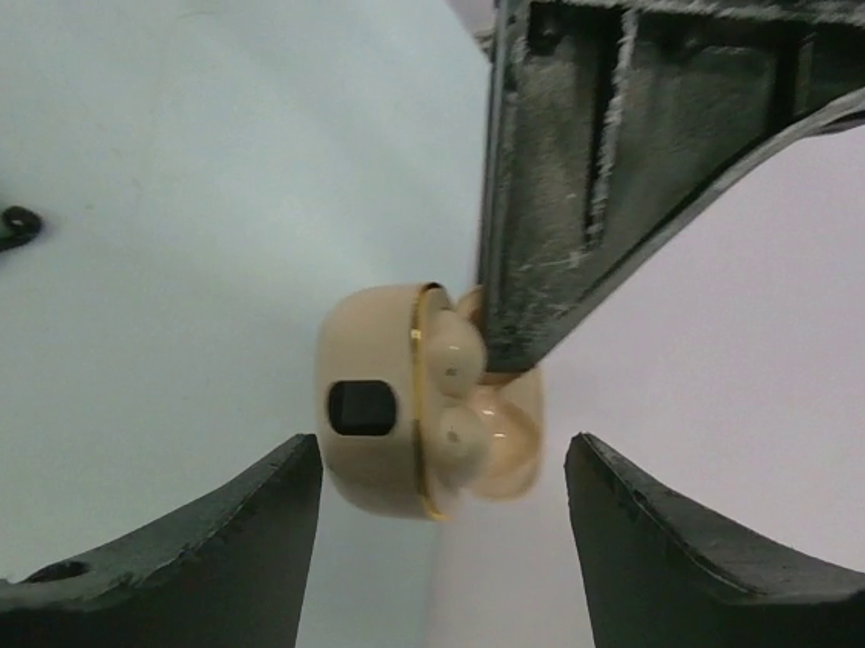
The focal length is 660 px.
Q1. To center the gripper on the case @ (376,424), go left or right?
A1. I'd say left.

